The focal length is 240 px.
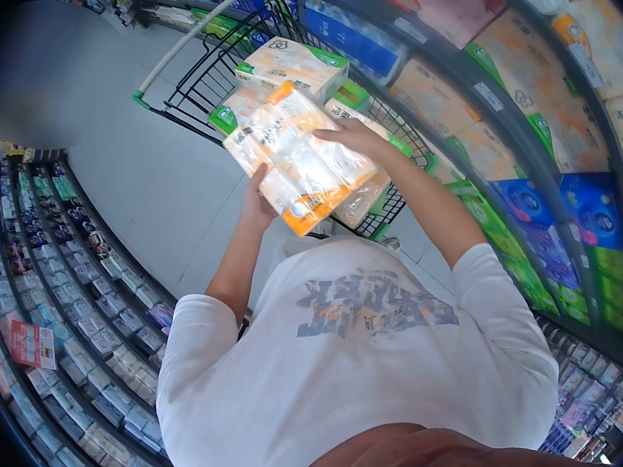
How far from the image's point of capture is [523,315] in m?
0.179

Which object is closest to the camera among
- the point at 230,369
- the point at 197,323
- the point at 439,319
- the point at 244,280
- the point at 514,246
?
the point at 230,369

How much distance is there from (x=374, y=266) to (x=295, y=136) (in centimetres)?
28.4

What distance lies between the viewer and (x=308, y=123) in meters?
0.434

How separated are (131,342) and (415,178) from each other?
4.884 feet

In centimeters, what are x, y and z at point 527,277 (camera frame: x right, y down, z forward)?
(144.2, 29.1, 109.3)

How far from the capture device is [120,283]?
3.955 feet

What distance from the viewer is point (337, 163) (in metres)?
0.430

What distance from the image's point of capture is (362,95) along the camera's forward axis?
637mm

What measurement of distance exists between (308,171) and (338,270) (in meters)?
0.201

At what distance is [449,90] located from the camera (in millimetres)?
557

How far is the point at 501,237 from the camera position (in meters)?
1.099

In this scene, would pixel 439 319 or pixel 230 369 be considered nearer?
pixel 230 369

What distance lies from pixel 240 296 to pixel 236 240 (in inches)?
3.99

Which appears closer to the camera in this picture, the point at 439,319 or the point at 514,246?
the point at 439,319

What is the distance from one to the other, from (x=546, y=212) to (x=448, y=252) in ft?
2.428

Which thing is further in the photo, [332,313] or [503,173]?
[503,173]

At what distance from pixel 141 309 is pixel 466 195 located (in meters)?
2.039

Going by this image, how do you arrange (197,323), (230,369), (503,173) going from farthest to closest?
(503,173) → (197,323) → (230,369)

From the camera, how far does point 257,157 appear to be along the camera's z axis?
0.460 meters

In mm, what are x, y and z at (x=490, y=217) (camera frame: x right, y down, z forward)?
(970, -93, 1032)

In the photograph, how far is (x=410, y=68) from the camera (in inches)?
23.46

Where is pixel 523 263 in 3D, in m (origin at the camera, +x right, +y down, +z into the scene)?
(1.326, 0.189, 1.059)
